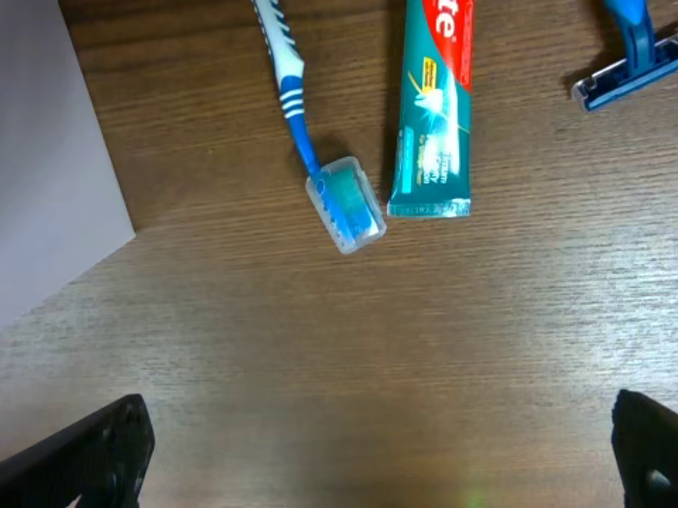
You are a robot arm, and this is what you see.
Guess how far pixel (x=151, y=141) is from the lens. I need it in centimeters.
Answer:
20.6 cm
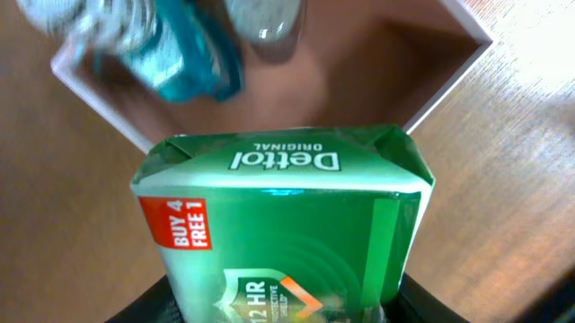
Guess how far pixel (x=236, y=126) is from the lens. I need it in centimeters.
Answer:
27.1 cm
